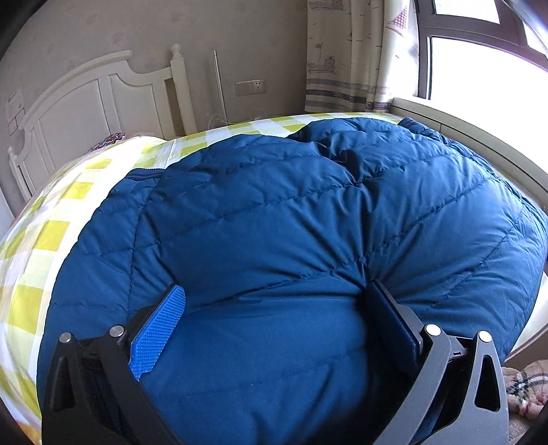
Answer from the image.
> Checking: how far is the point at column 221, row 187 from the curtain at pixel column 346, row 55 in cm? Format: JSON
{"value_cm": 96.8}
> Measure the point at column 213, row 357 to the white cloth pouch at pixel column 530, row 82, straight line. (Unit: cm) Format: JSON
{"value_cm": null}
